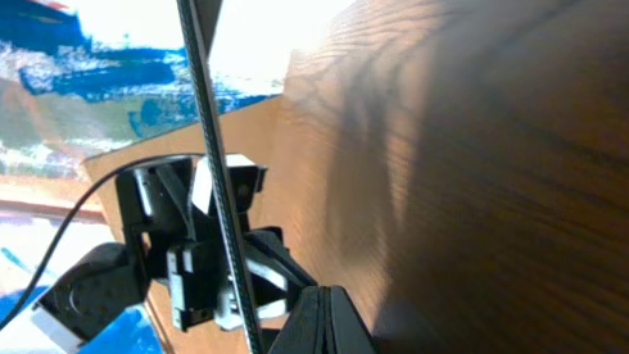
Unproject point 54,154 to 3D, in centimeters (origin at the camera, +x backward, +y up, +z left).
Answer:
(-84.4, 4.6, 52.4)

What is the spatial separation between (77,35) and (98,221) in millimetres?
381

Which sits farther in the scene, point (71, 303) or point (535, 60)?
point (71, 303)

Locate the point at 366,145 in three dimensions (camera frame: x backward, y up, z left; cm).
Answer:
(-36.9, 2.8, -4.6)

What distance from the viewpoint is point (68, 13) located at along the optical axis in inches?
31.11

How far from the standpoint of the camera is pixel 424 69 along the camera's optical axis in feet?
0.931

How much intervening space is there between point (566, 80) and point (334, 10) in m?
0.444

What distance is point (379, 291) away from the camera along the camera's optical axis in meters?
0.299

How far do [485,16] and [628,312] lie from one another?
161 mm

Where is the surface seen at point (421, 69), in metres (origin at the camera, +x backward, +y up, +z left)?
(-0.288, 0.075, -0.075)

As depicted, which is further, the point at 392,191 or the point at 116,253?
the point at 116,253

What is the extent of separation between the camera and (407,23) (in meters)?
0.322

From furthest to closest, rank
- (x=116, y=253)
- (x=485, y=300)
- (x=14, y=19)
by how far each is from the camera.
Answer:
(x=14, y=19), (x=116, y=253), (x=485, y=300)

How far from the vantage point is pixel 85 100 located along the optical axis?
2.739 feet

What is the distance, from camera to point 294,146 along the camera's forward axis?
685mm

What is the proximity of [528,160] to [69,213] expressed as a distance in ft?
2.723

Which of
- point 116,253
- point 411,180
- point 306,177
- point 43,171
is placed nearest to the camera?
point 411,180

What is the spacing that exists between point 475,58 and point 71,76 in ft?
2.724

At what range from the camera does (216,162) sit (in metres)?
0.152

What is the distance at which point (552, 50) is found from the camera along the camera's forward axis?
0.568 feet

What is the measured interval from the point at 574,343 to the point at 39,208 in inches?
38.20

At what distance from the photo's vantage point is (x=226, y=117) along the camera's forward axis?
90.1cm

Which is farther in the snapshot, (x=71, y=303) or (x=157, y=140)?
(x=157, y=140)
